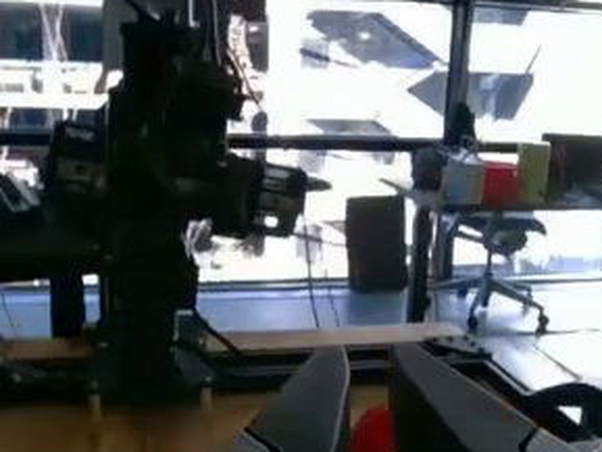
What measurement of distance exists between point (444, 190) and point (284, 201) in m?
2.062

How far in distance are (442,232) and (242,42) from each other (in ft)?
4.727

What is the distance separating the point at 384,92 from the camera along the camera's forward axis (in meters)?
3.622

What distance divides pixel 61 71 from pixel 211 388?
306.4 centimetres

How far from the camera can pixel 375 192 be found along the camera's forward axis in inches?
141.28

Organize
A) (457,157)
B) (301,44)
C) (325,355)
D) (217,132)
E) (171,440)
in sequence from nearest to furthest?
(325,355), (217,132), (171,440), (457,157), (301,44)

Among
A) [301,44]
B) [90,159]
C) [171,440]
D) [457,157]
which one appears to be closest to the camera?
[90,159]

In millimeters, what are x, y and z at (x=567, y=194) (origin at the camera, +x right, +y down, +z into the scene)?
(1018, -118, 2547)

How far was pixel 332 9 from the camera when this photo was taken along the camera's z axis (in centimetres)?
350.8

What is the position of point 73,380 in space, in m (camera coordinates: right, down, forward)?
(-0.223, 0.152, 0.659)

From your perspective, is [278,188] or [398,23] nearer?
[278,188]

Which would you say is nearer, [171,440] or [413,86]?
[171,440]

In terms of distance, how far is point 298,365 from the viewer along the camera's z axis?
0.736 m

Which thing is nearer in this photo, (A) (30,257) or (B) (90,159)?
(B) (90,159)

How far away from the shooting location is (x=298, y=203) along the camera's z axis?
515 millimetres

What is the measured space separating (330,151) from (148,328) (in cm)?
300.2

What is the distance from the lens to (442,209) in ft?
8.003

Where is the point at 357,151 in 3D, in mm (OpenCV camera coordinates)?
(305, -400, 3628)

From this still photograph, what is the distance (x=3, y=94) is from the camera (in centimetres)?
336.4

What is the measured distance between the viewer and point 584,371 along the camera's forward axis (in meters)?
2.840

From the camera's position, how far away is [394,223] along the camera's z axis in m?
3.503

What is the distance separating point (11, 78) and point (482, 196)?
236.7 centimetres

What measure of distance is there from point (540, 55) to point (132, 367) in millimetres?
3579
